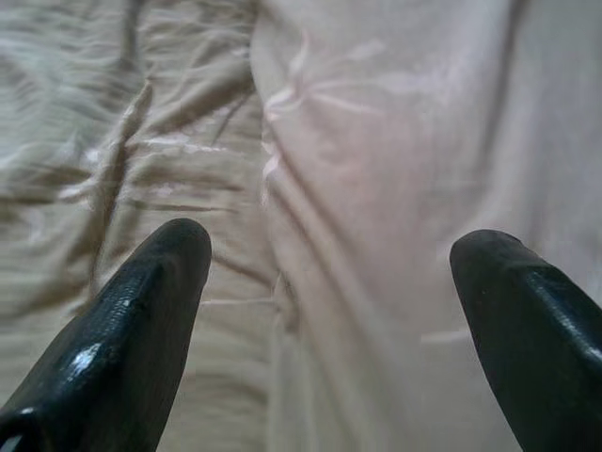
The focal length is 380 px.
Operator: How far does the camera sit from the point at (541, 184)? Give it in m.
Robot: 0.216 metres
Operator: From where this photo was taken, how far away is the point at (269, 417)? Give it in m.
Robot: 0.246 metres
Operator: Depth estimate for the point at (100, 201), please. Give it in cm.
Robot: 30.0 centimetres
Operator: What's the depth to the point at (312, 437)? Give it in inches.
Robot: 8.3 inches
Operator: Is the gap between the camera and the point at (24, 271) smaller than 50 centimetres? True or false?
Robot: True
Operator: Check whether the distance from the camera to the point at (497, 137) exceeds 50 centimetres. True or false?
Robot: False
